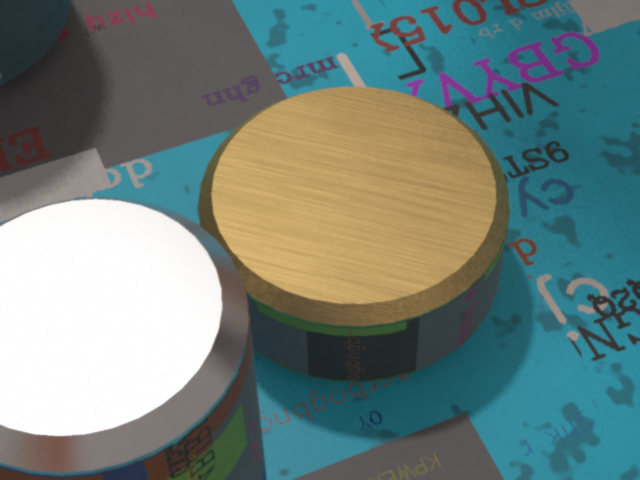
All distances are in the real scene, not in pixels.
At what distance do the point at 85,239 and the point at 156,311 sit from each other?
0.064 ft

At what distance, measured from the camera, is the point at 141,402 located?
0.190m

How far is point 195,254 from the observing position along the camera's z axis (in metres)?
0.207

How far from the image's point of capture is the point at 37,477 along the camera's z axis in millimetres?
189

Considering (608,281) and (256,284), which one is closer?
(256,284)

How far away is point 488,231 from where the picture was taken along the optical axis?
13.19 inches

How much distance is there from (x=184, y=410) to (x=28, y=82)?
0.254 m

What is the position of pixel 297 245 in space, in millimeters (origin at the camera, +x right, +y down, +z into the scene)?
(-6, 1, 333)

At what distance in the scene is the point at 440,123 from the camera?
0.359 m

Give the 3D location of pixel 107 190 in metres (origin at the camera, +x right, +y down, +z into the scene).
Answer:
(-0.065, -0.015, 0.392)

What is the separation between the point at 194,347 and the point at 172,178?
0.204 m

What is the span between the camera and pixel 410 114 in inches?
14.23

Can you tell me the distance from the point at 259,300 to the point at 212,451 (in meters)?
0.126

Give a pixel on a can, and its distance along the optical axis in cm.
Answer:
(358, 230), 33.6 cm

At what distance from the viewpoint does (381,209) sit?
340 millimetres

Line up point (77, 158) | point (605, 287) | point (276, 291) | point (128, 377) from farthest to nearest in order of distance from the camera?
point (77, 158) → point (605, 287) → point (276, 291) → point (128, 377)

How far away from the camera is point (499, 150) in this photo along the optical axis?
0.399 metres

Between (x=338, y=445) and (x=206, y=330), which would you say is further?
(x=338, y=445)
